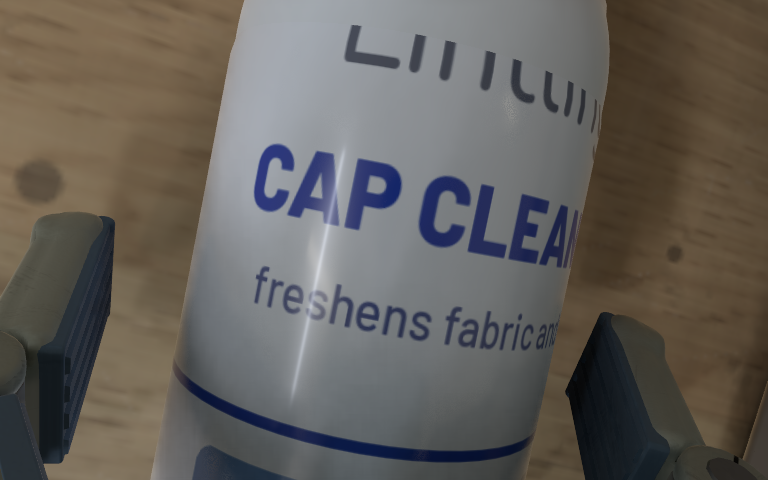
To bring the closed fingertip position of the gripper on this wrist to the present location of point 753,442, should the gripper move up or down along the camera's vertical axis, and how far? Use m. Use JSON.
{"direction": "down", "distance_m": 0.036}

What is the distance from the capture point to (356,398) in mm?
86

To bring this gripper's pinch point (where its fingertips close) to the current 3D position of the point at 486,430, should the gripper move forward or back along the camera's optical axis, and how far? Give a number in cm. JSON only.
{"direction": "back", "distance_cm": 3.3}

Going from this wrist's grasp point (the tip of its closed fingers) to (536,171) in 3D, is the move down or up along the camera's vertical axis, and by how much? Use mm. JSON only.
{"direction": "up", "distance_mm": 28}

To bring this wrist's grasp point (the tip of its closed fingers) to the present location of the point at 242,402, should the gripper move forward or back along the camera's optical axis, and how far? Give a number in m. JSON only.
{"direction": "back", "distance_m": 0.036}

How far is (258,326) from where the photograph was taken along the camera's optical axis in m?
0.089

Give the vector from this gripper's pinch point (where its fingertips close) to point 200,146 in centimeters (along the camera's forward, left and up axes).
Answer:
(1.5, 3.7, 3.9)

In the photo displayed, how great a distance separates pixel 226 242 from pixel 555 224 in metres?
0.050

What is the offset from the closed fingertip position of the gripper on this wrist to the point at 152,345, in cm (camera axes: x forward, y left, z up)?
(1.7, 4.8, -0.7)

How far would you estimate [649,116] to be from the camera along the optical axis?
0.548 feet

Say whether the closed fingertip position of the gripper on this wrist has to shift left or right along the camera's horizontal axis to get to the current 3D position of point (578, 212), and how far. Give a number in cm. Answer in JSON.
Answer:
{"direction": "right", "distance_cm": 3.7}

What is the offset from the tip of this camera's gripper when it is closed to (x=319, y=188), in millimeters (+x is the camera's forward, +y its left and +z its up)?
(-40, 4, 25)

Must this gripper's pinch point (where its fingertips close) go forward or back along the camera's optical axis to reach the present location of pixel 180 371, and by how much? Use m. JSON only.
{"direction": "back", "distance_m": 0.024}

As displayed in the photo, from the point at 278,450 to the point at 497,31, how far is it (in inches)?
2.59

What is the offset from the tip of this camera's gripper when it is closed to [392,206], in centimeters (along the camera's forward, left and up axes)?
(-4.1, -0.6, 2.2)

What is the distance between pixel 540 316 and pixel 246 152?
0.170 feet

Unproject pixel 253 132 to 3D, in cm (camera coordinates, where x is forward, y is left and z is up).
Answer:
(9.3, 2.0, 1.6)

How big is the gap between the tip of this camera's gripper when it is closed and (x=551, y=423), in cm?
7.4

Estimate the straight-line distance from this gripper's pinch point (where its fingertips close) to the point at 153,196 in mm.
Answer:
56

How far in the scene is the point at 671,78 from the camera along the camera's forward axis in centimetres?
16.7
